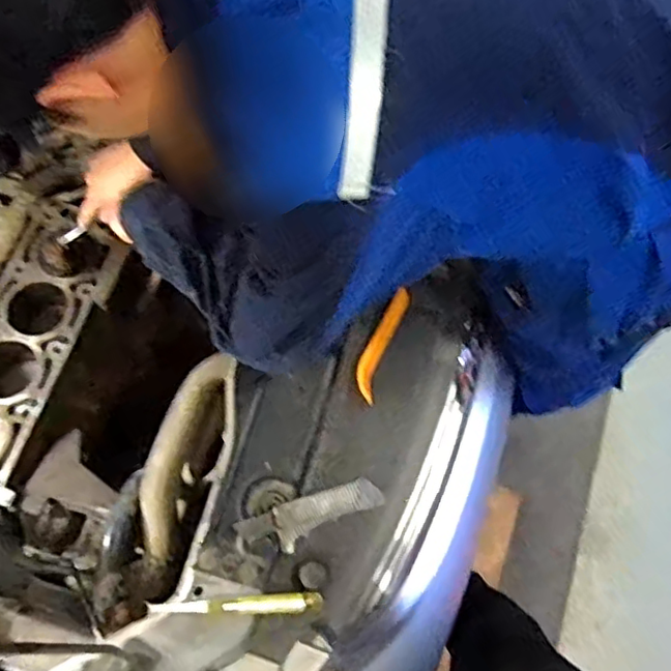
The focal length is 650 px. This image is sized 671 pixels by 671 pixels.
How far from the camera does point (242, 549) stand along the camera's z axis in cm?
64.5

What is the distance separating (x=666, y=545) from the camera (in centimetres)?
141.9

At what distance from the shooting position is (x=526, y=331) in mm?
712

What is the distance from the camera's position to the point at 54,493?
850 millimetres

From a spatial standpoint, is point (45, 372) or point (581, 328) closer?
point (581, 328)

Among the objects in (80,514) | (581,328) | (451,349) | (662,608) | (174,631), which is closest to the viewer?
(174,631)

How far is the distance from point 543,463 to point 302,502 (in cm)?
98.2

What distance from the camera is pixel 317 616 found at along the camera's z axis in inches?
25.33

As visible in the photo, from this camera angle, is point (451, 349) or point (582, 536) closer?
point (451, 349)

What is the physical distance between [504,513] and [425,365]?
0.819m

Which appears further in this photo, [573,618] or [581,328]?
[573,618]

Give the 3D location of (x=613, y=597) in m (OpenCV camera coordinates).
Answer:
(0.600, 0.566, 1.409)

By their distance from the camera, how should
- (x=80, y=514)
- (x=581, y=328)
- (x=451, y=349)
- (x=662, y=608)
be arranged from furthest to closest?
(x=662, y=608), (x=80, y=514), (x=451, y=349), (x=581, y=328)

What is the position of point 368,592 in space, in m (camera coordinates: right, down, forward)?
(0.035, 0.274, 0.696)

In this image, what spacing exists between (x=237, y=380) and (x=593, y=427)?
1093mm

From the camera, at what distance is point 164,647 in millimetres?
606

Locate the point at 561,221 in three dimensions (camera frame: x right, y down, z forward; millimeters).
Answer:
(189, -96, 542)

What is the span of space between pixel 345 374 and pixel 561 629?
101.2 cm

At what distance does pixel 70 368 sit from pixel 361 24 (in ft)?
2.347

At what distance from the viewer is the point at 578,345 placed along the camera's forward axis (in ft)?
2.286

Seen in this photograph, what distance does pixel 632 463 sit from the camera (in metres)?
1.481

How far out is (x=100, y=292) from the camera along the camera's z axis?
3.054 ft

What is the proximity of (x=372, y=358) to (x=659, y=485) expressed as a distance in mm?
1048
